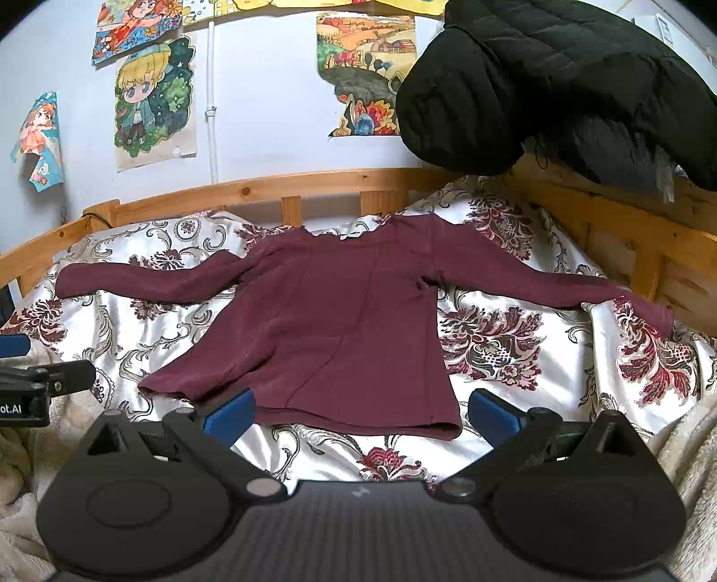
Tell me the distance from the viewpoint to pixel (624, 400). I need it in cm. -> ~23.5 cm
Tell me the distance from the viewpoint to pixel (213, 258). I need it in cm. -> ~61.6 cm
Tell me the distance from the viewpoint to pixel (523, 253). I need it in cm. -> ~55.6 cm
